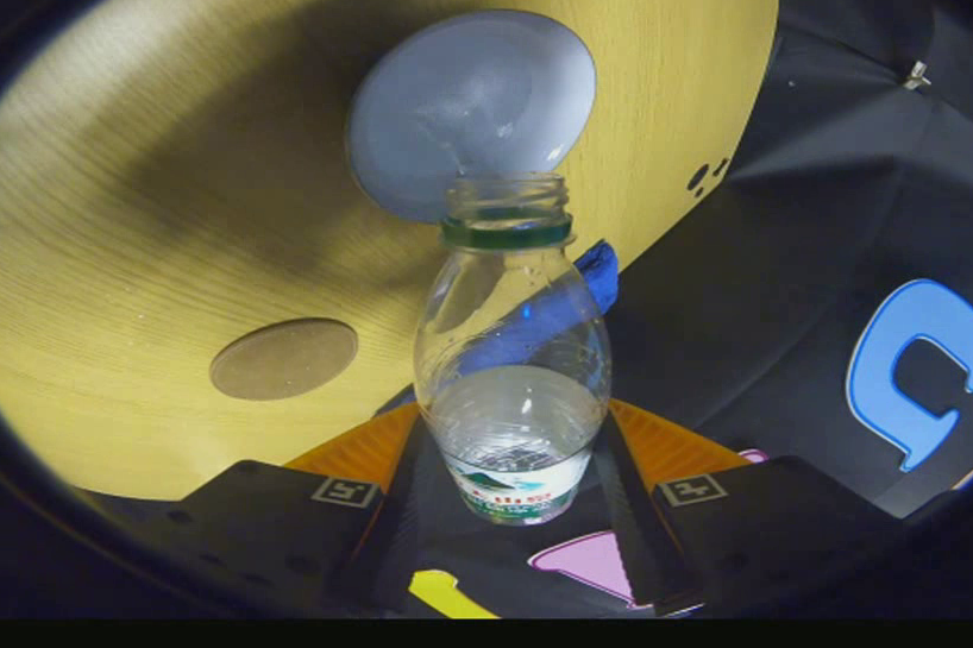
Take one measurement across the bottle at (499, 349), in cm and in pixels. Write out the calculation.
Real size ≈ 6.0 cm
Edges: (414, 349), (609, 349)
Size in pixels = 609 - 414 = 195 px
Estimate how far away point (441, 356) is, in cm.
10.2
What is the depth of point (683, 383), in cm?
44.2
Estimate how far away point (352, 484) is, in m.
0.072
